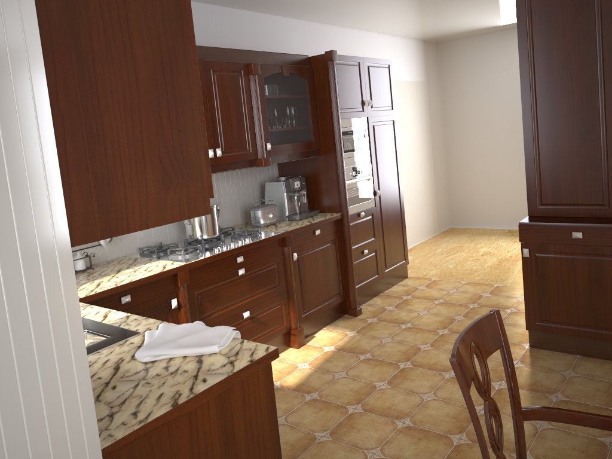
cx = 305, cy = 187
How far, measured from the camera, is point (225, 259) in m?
3.13

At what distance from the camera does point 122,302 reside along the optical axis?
2.58 metres

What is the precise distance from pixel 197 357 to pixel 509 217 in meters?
5.87

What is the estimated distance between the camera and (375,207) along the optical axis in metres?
4.50

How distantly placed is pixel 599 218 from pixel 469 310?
1.31m

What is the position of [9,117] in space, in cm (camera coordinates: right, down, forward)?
(-50, -12, 89)

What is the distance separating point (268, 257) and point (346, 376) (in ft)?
2.87

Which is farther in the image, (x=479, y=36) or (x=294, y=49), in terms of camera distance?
(x=479, y=36)

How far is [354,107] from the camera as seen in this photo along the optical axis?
427cm

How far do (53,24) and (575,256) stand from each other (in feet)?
9.42

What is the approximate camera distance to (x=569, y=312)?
303 centimetres

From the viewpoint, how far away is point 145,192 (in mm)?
1270

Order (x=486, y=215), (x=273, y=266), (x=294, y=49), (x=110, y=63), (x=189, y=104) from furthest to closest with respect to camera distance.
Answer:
(x=486, y=215), (x=294, y=49), (x=273, y=266), (x=189, y=104), (x=110, y=63)

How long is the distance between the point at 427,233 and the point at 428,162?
89 cm

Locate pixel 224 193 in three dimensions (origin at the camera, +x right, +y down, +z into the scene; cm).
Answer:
(-60, 5, 392)

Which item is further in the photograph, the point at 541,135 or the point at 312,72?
the point at 312,72

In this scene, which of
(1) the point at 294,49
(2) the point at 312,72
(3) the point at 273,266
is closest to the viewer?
(3) the point at 273,266

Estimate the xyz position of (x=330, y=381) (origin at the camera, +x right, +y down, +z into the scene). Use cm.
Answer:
(14, 113, 308)

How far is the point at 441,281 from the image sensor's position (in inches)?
187

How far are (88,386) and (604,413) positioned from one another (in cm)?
242

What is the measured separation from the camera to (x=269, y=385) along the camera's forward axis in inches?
61.9

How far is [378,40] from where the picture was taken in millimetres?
5726

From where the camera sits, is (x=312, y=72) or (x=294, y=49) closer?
(x=312, y=72)
